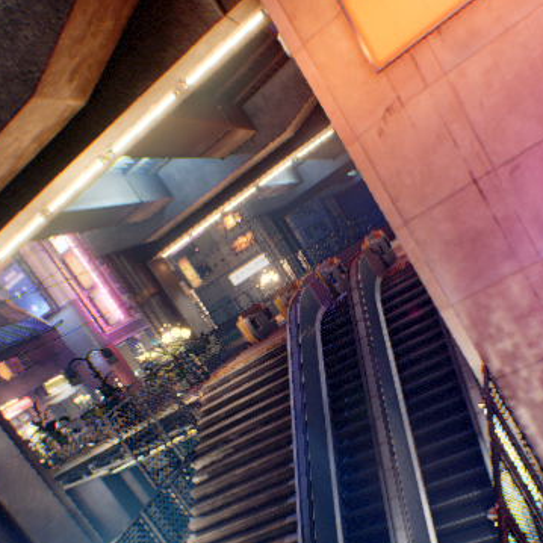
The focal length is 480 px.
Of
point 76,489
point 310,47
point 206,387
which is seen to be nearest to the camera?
point 310,47

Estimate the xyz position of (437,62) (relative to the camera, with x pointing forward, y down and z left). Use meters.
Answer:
(7.14, -2.87, -2.38)

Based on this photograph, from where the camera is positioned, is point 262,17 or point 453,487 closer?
point 453,487

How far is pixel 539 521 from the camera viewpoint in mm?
5274

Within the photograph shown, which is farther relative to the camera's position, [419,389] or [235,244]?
[235,244]

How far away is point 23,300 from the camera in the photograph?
41.3 meters

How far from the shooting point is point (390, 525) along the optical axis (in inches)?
304

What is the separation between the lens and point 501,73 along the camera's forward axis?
686 centimetres

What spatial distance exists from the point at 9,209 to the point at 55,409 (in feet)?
96.7

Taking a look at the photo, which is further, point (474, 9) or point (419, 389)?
point (419, 389)

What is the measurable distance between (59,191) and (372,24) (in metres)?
8.69

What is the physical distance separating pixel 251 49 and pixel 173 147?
4.87m

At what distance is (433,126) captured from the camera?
7.30 m

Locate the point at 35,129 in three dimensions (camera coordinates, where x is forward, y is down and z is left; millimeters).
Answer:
(11086, -2779, 4746)

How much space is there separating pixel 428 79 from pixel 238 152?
1718 centimetres

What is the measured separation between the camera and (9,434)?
17475 mm

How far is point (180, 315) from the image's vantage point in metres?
28.6

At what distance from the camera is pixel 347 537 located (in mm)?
9289

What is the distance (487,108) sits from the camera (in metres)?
7.00

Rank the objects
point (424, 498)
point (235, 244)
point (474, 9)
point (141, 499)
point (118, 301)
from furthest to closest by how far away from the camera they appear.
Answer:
point (235, 244) > point (118, 301) > point (141, 499) > point (424, 498) > point (474, 9)

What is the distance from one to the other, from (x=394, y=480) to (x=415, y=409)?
234cm

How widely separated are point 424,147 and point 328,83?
5.63 ft

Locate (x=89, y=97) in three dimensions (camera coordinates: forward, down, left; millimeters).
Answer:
(11266, -3491, 3692)
